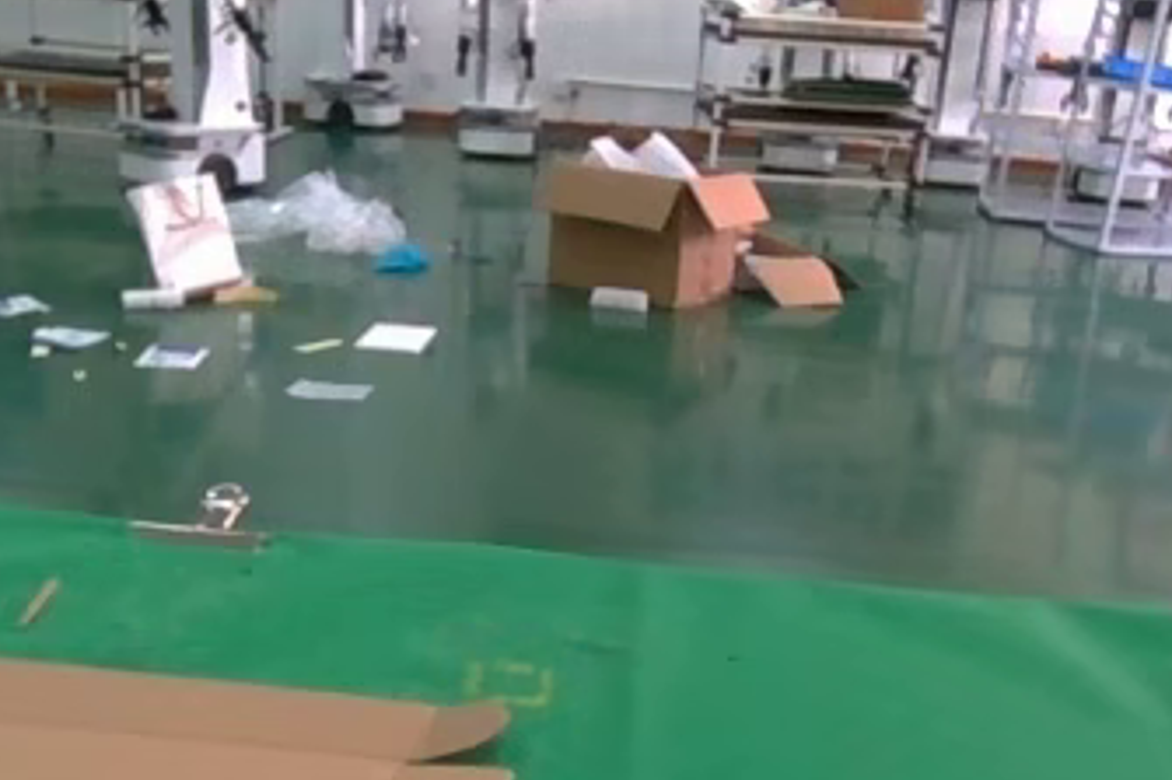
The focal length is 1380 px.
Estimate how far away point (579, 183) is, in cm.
409.0
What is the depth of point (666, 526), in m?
2.751
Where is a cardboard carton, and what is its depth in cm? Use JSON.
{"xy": [645, 232], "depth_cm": 401.2}
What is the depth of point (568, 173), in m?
4.128
